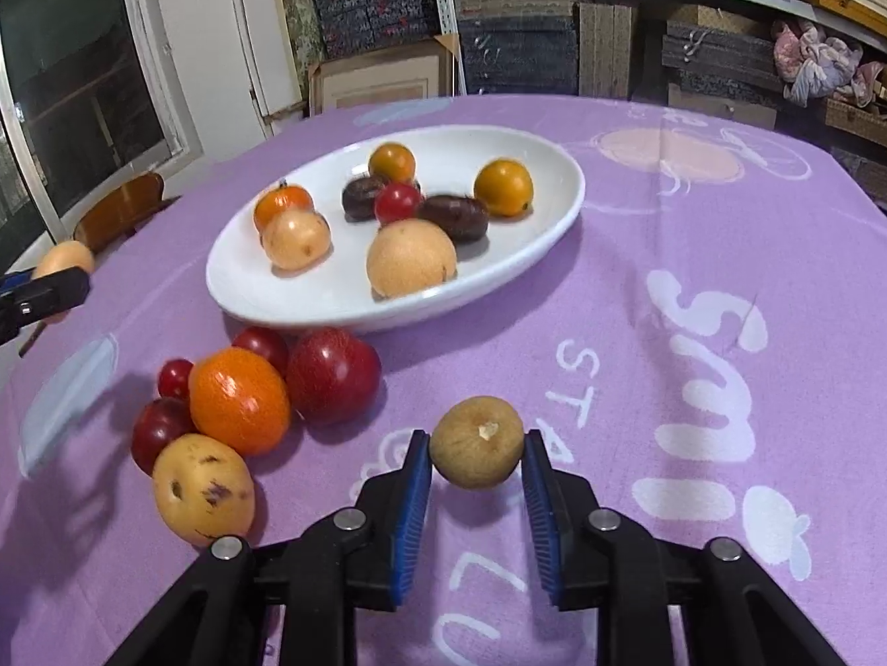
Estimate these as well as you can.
> Towing the yellow speckled round fruit seen at <501, 186> and the small round tan-brown fruit seen at <479, 440> away from the lens together, is the small round tan-brown fruit seen at <479, 440> the trailing one?
[A] yes
[B] no
A
> In a nearest-first ordering of the yellow speckled round fruit seen at <501, 186> and the small round tan-brown fruit seen at <479, 440> by distance from the camera, would placing the small round tan-brown fruit seen at <479, 440> first be correct or wrong?
[A] wrong
[B] correct
B
